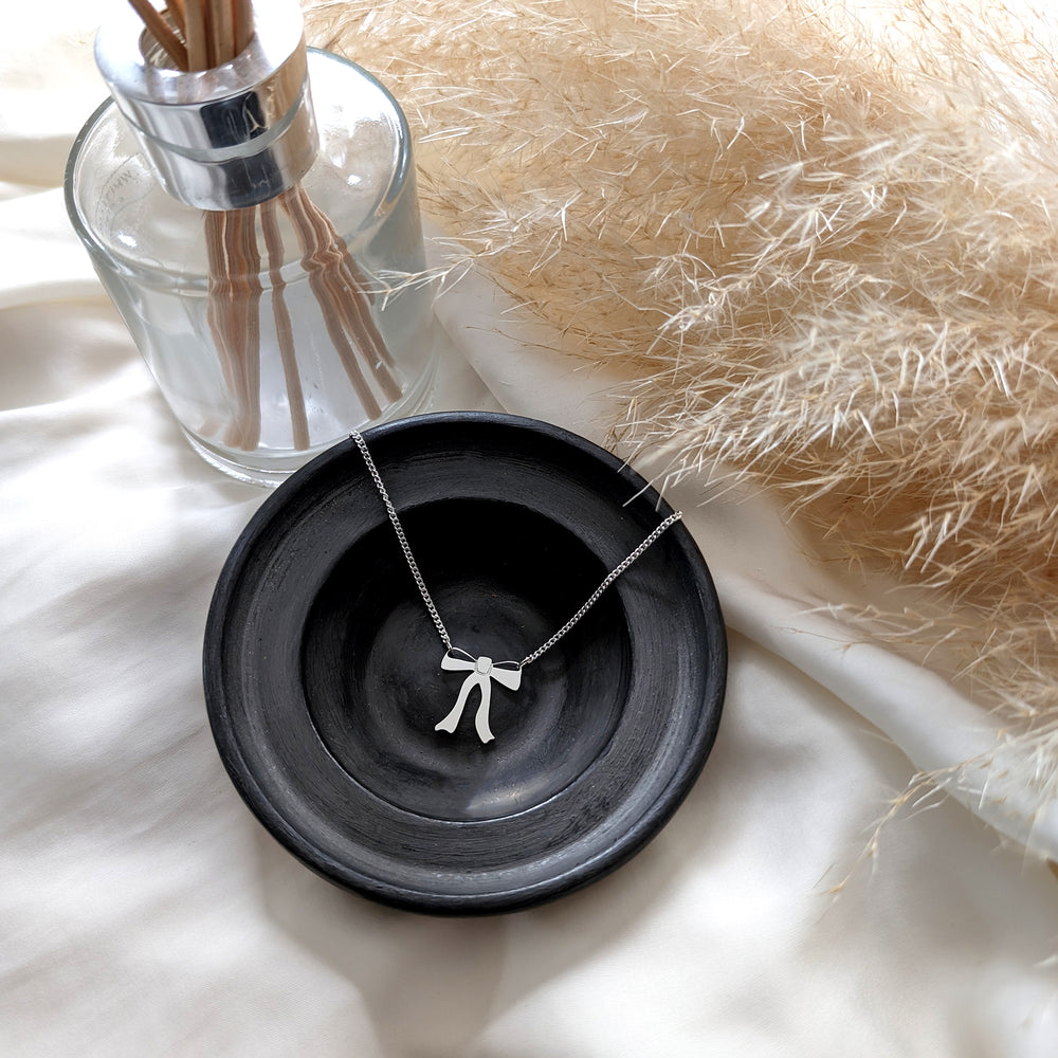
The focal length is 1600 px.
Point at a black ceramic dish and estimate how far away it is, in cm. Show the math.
Position in the image: (496, 595)
Endpoints: (208, 683), (725, 645)
Span in the image = sqrt((725 - 208)^2 + (683 - 645)^2) = 518 px
Physical span: about 10.5 cm
Distance = focal length * physical span / span in the image = 1600 * 10.5 / 518 = 32.4 cm
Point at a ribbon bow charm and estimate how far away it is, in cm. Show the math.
Position in the image: (481, 680)
Endpoints: (450, 732), (489, 658)
Span in the image = sqrt((489 - 450)^2 + (732 - 658)^2) = 84 px
Physical span: about 1.7 cm
Distance = focal length * physical span / span in the image = 1600 * 1.7 / 84 = 32.4 cm
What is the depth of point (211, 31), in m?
0.264
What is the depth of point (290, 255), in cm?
30.9
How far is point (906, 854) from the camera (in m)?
0.318
